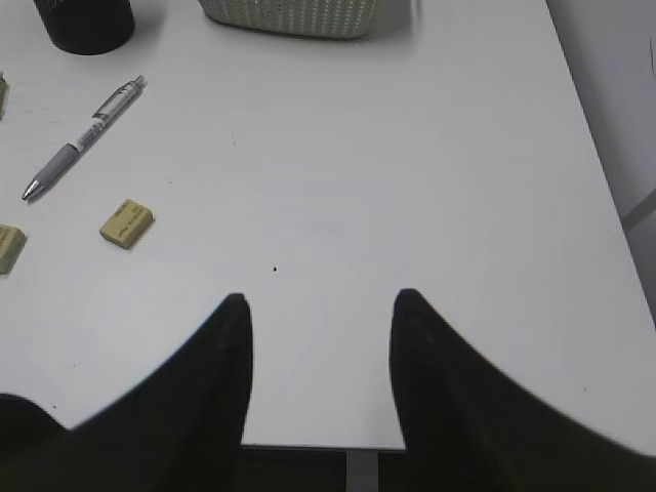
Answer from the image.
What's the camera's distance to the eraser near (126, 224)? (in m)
0.351
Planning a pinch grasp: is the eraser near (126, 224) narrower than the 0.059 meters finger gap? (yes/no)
Yes.
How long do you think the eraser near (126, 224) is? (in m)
0.034
